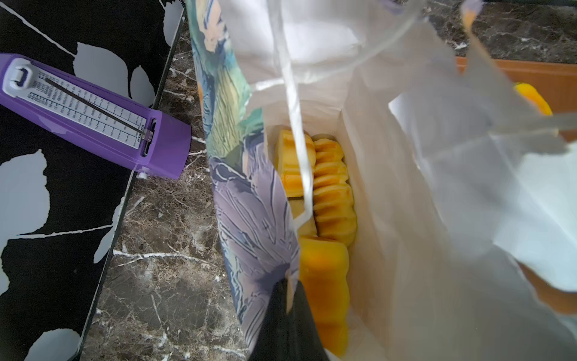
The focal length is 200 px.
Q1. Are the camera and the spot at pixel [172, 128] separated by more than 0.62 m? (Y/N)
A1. N.

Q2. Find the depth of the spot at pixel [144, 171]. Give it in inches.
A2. 13.2 in.

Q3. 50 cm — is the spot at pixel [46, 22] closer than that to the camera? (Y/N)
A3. Y.

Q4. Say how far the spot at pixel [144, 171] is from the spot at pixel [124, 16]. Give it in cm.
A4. 26.3 cm.

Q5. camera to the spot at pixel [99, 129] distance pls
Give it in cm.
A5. 24.0 cm.

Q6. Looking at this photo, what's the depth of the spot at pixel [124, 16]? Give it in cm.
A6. 35.6 cm.

